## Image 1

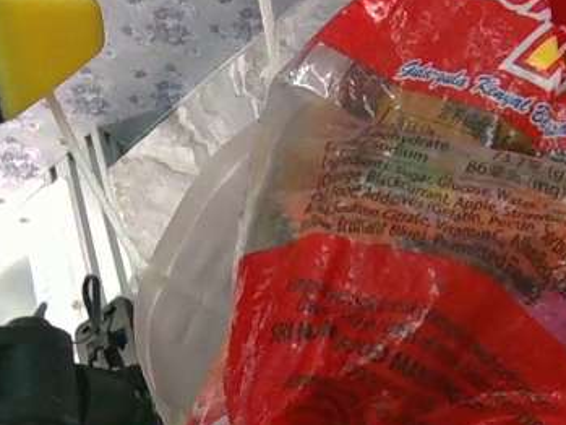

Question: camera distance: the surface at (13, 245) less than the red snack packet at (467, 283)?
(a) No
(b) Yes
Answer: (a)

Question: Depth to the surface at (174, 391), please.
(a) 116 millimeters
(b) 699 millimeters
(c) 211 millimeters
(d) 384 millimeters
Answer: (c)

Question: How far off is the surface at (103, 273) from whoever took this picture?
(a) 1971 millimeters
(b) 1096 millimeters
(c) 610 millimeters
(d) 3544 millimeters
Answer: (c)

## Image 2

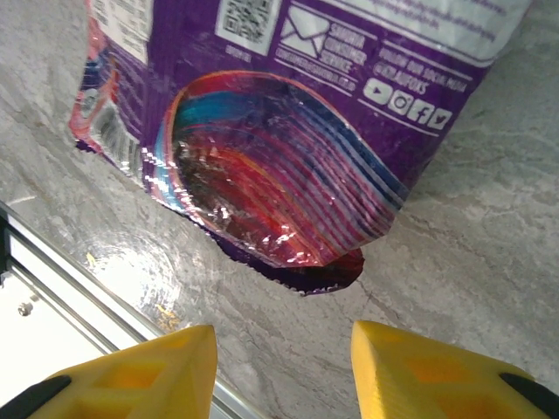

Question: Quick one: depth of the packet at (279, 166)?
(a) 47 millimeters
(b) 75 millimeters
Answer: (b)

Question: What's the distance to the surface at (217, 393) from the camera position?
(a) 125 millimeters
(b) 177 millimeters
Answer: (b)

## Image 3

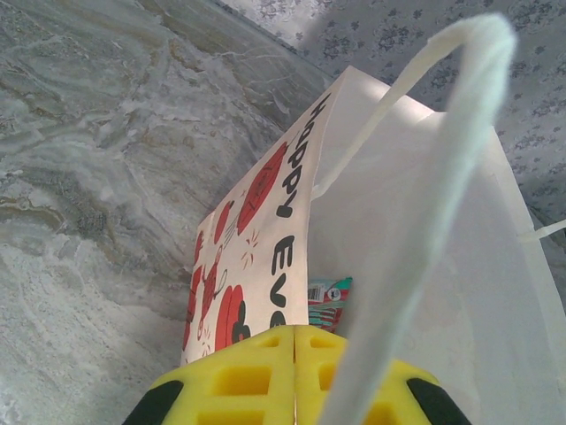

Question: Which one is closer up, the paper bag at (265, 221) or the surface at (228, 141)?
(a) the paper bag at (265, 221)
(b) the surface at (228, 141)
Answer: (a)

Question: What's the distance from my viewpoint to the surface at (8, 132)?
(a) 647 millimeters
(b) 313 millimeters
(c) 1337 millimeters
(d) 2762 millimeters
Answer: (b)

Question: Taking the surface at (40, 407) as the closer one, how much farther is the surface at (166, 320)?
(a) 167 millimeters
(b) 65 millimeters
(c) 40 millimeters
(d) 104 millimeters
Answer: (b)

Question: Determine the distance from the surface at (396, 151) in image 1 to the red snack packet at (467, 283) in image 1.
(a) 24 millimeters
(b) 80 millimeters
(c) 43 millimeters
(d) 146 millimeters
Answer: (a)

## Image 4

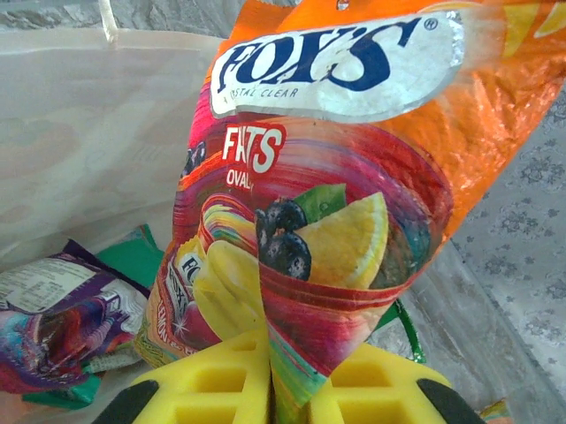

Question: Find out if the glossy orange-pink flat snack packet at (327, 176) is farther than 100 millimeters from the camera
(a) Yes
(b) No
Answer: (b)

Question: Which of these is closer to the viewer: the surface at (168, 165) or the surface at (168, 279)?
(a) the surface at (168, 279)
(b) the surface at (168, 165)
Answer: (a)

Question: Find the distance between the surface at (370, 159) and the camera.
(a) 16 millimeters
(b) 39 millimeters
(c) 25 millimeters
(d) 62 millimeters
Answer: (d)

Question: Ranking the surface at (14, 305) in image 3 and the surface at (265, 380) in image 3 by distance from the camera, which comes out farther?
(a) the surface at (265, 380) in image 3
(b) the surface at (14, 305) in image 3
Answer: (b)

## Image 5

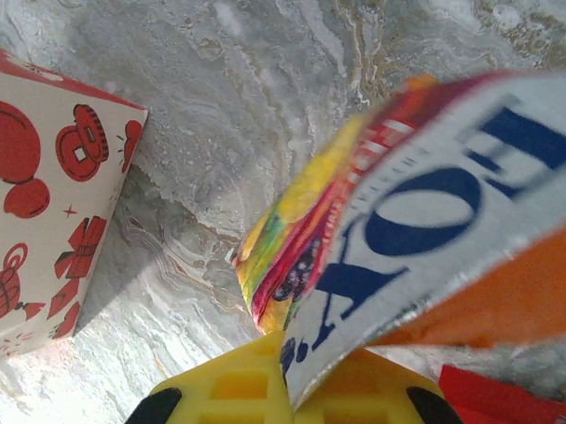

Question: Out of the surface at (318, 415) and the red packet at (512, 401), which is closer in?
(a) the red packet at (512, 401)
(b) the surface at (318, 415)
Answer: (b)

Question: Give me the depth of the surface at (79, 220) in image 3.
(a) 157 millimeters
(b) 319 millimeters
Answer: (b)

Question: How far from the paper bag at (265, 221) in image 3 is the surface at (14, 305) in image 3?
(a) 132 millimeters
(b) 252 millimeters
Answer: (b)

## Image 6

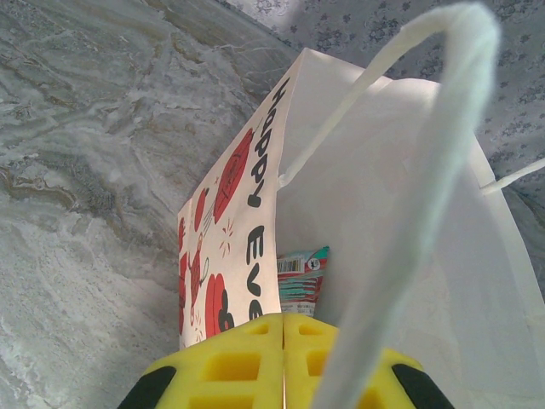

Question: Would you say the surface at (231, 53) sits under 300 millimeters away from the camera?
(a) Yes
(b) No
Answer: (b)

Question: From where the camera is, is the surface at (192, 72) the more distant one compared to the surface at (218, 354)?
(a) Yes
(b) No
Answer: (a)

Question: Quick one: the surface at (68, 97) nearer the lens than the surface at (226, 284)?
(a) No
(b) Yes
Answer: (a)

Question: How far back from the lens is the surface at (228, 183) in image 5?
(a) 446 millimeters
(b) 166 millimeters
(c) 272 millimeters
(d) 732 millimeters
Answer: (c)

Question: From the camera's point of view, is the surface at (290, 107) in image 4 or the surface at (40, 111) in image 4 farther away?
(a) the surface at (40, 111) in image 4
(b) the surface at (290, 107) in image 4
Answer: (a)

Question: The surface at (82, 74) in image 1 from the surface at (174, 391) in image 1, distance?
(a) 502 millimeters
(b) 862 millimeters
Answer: (a)

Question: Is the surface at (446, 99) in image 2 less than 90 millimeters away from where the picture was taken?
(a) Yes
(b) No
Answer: (a)

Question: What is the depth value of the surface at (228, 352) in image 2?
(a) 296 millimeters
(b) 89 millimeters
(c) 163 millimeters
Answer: (c)

